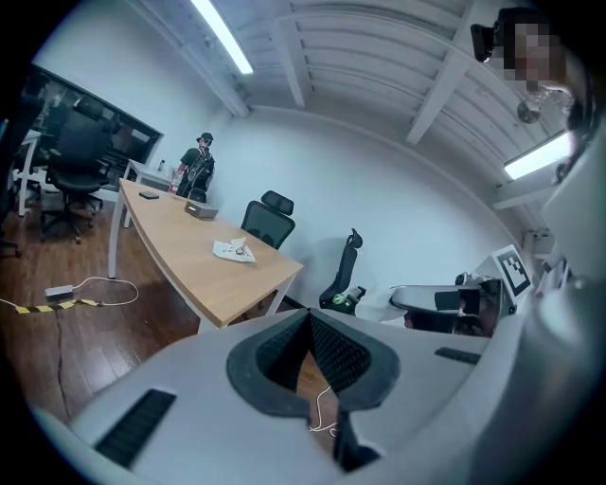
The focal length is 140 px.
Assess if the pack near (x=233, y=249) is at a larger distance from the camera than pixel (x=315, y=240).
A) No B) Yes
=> A
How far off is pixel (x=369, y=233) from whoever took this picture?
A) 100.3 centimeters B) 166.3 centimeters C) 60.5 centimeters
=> B
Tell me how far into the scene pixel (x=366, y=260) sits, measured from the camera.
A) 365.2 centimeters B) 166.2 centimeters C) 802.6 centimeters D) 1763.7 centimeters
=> B
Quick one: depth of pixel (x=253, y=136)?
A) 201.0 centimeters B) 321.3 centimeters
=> A
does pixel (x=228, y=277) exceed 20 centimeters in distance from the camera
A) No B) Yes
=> B
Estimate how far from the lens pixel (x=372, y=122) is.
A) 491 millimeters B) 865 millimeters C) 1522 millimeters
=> C
